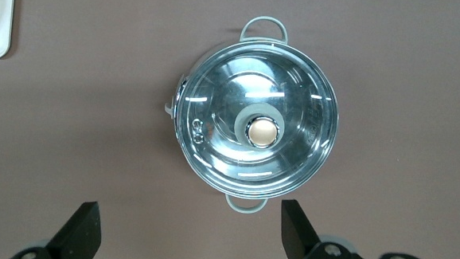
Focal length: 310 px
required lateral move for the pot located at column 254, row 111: right
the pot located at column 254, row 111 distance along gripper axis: 25.5 centimeters
